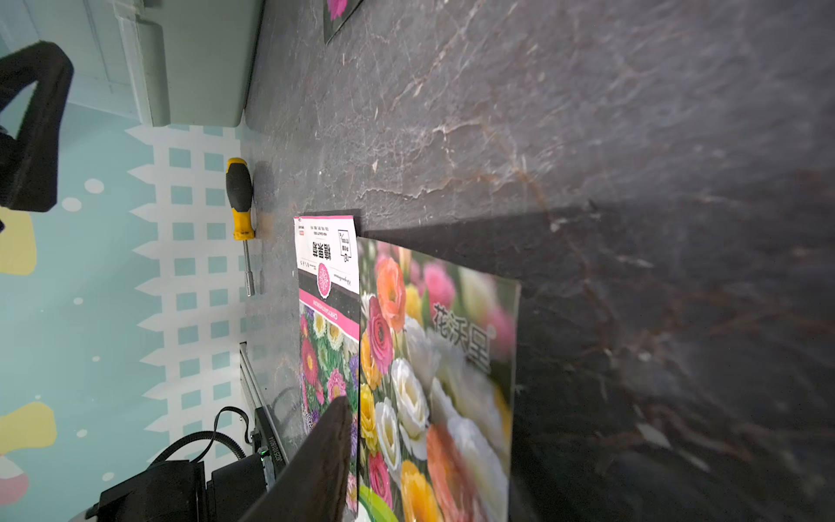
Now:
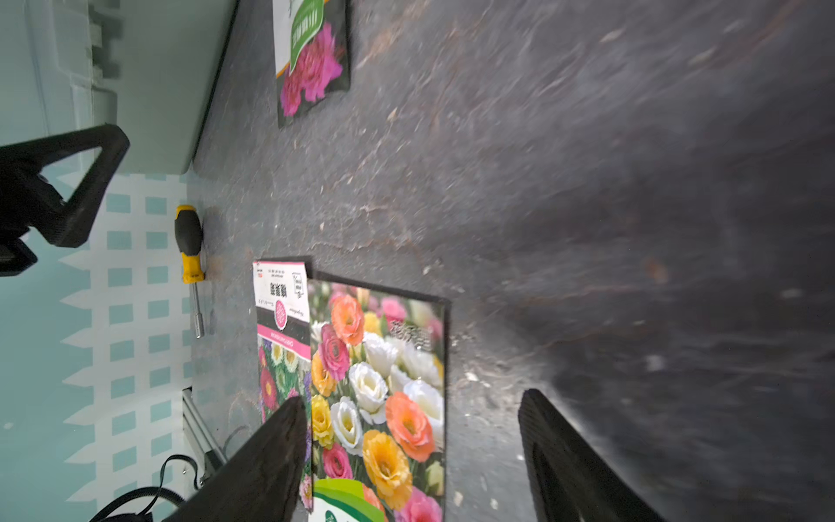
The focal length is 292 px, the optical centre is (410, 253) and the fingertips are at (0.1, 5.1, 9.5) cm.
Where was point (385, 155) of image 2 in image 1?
[482, 30]
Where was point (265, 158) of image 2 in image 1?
[309, 88]
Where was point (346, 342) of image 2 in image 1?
[390, 325]
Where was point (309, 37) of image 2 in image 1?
out of view
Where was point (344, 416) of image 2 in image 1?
[386, 424]
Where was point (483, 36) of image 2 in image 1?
out of view
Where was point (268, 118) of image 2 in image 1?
[314, 34]
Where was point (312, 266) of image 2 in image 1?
[361, 221]
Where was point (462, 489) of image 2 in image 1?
out of view
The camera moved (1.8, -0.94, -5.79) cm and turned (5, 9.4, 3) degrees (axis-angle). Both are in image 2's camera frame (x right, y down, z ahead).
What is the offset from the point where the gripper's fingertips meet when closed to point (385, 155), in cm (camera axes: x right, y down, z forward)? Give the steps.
In image 1: (482, 30)
Lens distortion: small
Corrected for the turn = (482, 30) rotated by (-5, -9.4, -3) degrees = (420, 70)
Parallax in y = 70 − 155 = -85 px
Pixels from centre = 70 − 253 = -183 px
Depth = (focal length × move down − pixels from centre × move ahead) / parallax = (292 × (-0.94) − (-183) × (-5.79)) / (-85) = (-274.48 − 1059.57) / (-85) = -1334.05 / (-85) = 15.7 cm
Right of the camera ≈ -1.4 cm
Down from the camera ≈ -4.9 cm
Offset = (right, down, depth) − fingertips = (-1.4, -4.9, 15.7) − (0.1, 5.1, 9.5) = (-1.5, -10.0, 6.2) cm
Between the fingers? no
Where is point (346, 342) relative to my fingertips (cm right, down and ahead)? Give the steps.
In image 1: (390, 325)
Lens distortion: small, but non-square pixels can throw off triangulation
Depth ≈ 18.7 cm
Right of the camera ≈ -4.1 cm
Down from the camera ≈ 5.3 cm
Offset = (right, down, depth) − fingertips = (-4.1, 5.3, 18.7) − (0.1, 5.1, 9.5) = (-4.2, 0.2, 9.2) cm
Between the fingers? no
